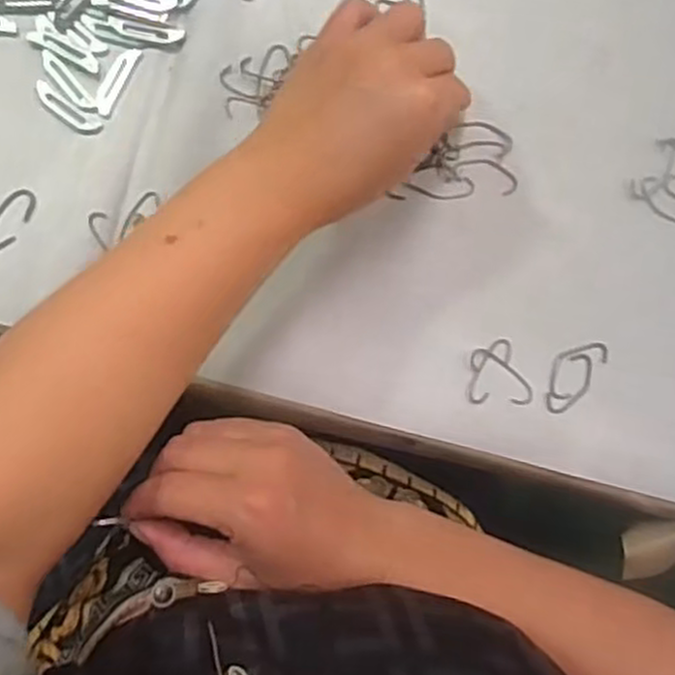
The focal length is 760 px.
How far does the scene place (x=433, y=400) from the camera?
1.413 ft

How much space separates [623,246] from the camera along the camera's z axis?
437 millimetres

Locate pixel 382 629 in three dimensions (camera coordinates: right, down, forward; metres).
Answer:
(0.018, 0.114, 0.296)

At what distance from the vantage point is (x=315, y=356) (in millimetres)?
429

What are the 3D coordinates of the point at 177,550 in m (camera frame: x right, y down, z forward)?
(-0.072, 0.096, 0.346)

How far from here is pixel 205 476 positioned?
32.6 cm

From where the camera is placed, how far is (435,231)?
1.412ft

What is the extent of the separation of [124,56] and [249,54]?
0.225 feet

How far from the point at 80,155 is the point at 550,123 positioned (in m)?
0.266

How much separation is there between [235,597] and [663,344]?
0.281 meters

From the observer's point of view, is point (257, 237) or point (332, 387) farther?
point (332, 387)

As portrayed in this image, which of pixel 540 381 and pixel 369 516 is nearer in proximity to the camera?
pixel 369 516

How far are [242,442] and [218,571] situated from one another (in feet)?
0.195

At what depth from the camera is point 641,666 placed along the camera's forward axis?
1.131ft

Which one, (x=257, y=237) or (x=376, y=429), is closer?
(x=257, y=237)

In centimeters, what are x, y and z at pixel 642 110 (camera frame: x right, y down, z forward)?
(17.7, -13.1, 43.7)

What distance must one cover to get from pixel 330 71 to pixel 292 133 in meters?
0.036

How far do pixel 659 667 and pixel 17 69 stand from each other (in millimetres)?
449

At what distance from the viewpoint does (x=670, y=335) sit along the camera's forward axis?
439 mm

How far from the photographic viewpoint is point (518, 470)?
17.24 inches

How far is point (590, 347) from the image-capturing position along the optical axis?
1.431ft
